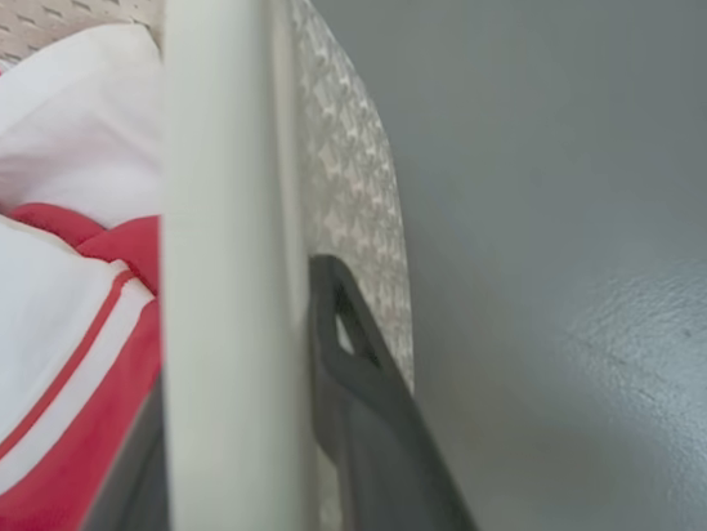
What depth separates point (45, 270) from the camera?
0.17m

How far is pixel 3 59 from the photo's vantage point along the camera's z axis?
197 millimetres

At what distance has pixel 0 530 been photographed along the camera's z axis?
0.610ft

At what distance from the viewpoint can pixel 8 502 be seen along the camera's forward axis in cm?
18.1

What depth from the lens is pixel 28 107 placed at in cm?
18.0

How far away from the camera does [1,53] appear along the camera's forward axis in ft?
0.64

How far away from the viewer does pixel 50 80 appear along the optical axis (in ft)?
0.58

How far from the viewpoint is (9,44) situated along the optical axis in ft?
0.63
